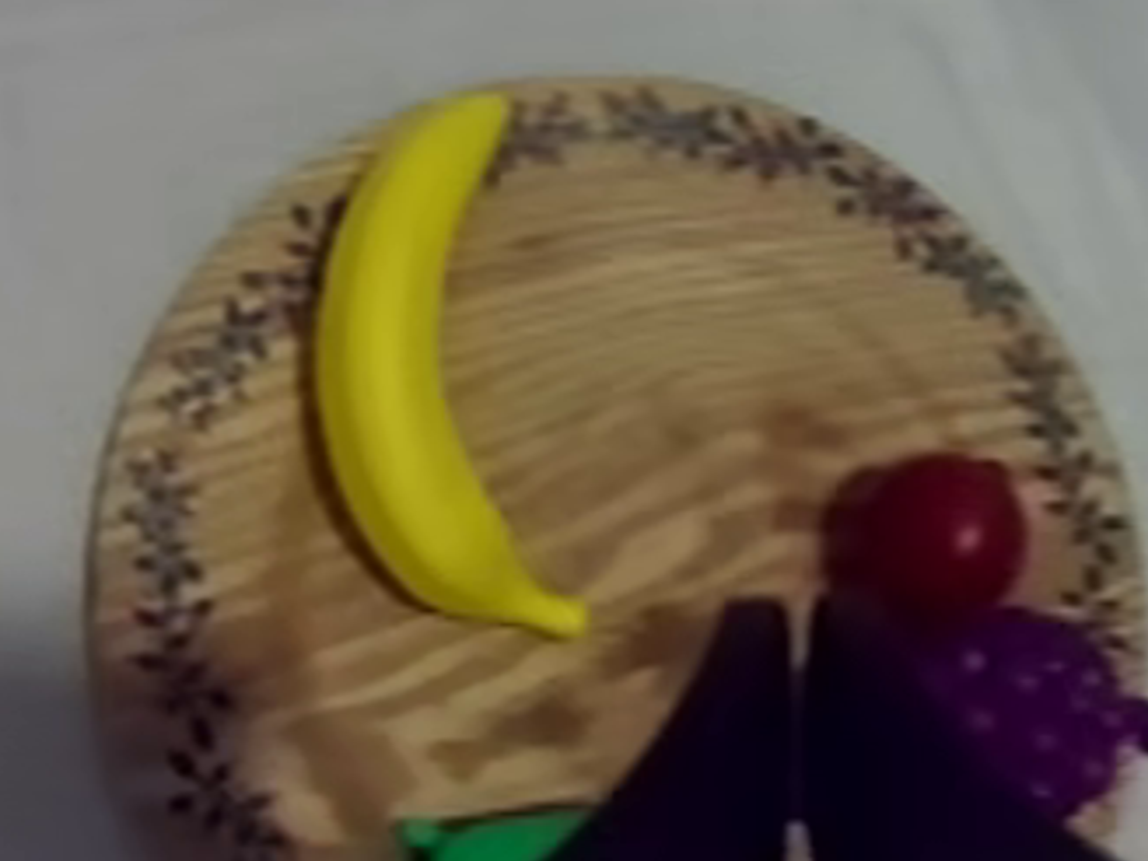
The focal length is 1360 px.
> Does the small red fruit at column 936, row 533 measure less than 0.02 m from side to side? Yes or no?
no
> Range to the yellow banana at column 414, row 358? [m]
0.345 m
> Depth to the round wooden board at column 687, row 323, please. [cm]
42.2 cm
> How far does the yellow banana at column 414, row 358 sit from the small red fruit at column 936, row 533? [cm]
15.4 cm
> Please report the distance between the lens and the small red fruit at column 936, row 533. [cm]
38.6 cm
